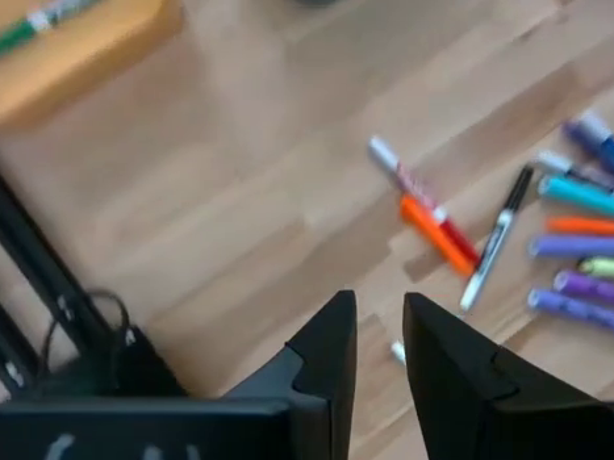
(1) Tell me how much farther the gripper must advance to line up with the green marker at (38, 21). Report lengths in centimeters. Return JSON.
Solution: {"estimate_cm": 24.9}
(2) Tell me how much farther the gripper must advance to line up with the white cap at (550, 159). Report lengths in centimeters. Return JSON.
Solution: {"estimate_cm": 28.0}
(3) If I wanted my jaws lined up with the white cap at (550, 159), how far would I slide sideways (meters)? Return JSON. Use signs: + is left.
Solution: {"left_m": -0.168}
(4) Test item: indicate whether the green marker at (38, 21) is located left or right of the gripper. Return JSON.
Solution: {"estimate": "left"}
